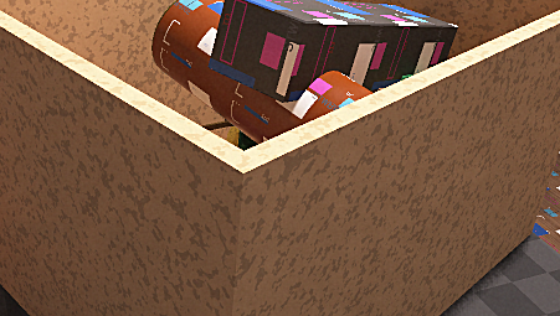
Of the spot at pixel (14, 279) and the box @ (323, 42), which one is farther from the camera?
Answer:
the spot at pixel (14, 279)
Of the spot at pixel (478, 169) and the spot at pixel (157, 76), which one is farther from the camera?
Answer:
the spot at pixel (157, 76)
At what distance from the camera does the spot at pixel (379, 21) appear?
Answer:
35.7 cm
the depth at the spot at pixel (16, 161)?
Answer:
31.9 cm
Say the depth of the spot at pixel (66, 301).
Answer:
33.1 cm
